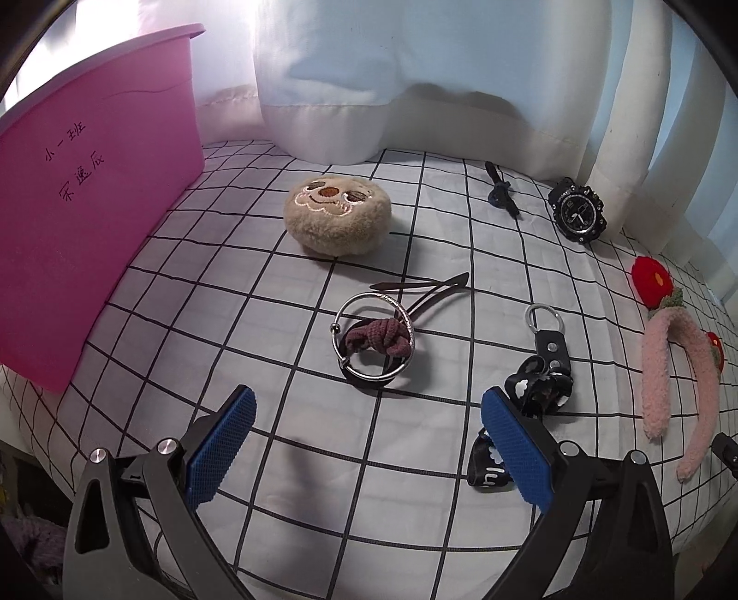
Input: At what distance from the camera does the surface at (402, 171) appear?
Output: 0.264 metres
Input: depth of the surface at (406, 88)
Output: 0.243 metres
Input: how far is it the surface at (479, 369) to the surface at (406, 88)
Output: 0.296 metres
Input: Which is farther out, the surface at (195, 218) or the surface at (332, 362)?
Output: the surface at (195, 218)
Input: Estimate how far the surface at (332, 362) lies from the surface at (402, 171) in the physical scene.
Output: 0.211 metres
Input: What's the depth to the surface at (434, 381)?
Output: 0.145 metres
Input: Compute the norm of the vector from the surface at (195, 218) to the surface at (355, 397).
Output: 0.216 metres
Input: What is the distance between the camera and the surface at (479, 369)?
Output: 0.149 metres
